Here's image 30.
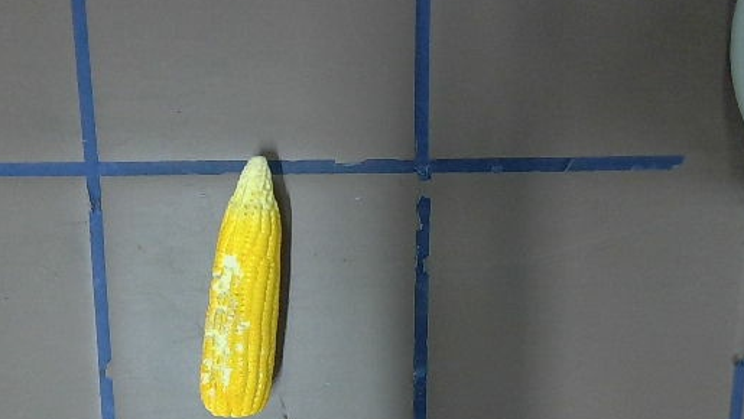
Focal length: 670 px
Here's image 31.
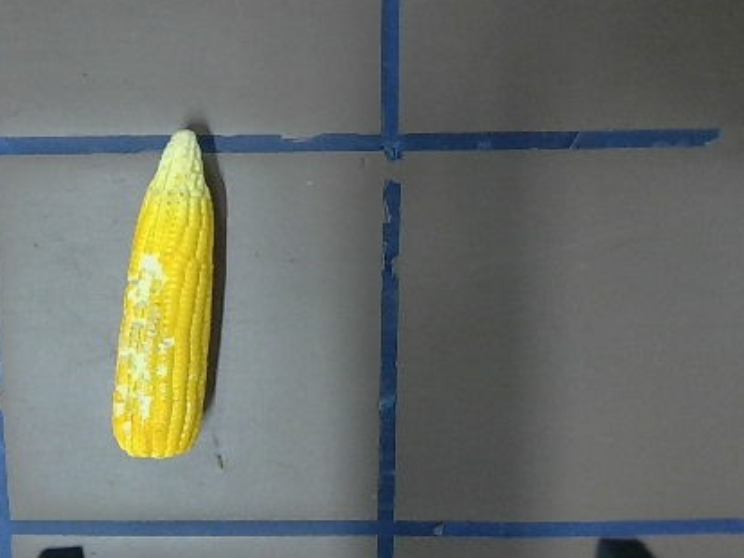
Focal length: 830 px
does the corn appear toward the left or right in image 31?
left
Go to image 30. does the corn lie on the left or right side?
left
